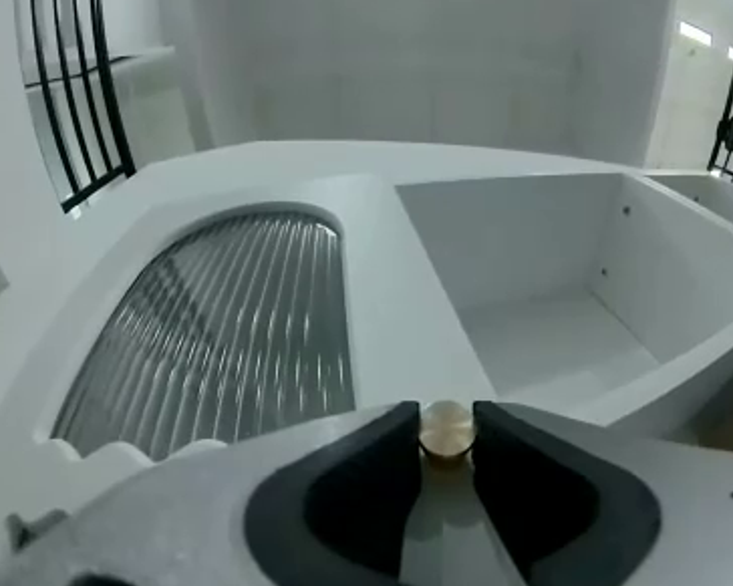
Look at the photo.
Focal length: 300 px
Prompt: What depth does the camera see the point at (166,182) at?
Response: 1.4 m

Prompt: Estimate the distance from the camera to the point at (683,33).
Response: 1.9 m

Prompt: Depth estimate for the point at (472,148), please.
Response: 1.4 m

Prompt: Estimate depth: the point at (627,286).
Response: 0.4 m

